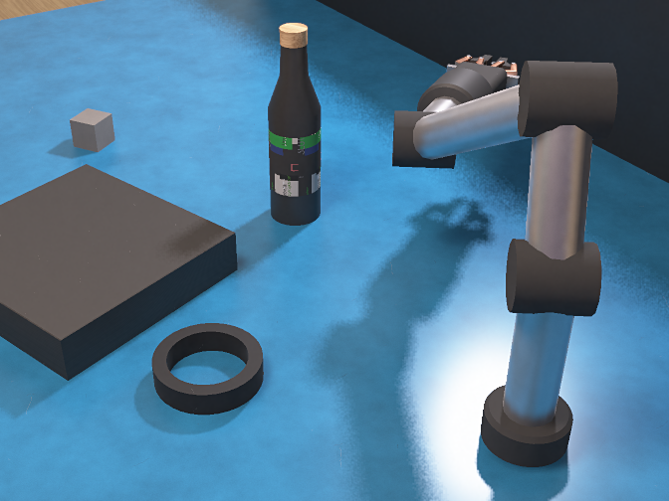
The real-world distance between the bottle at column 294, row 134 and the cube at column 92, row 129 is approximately thirty-four centimetres.
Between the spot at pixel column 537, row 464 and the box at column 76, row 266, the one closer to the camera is the spot at pixel column 537, row 464.
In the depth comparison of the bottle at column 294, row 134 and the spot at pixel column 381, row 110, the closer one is the bottle at column 294, row 134.
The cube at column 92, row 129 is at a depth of one hundred twenty-three centimetres.
